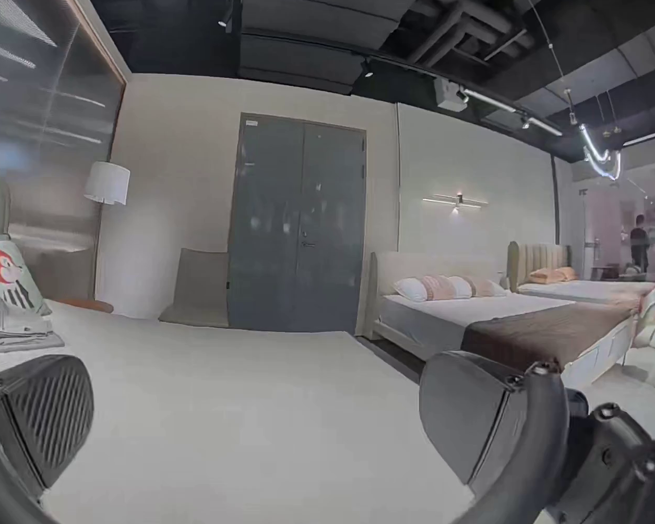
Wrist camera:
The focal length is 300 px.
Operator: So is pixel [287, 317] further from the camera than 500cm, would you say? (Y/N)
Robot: N
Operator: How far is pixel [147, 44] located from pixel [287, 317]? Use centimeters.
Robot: Around 361cm, point to point.
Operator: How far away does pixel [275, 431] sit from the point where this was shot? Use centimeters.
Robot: About 61cm from the camera.
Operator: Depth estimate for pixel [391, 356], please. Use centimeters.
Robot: I'd say 279cm.
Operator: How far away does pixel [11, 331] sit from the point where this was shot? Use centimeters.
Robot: That's 57cm.
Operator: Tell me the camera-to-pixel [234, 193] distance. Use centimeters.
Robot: Looks like 282cm.
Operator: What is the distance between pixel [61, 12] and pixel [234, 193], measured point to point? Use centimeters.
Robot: My estimate is 230cm.
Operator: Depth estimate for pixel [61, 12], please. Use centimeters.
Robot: Maybe 90cm.
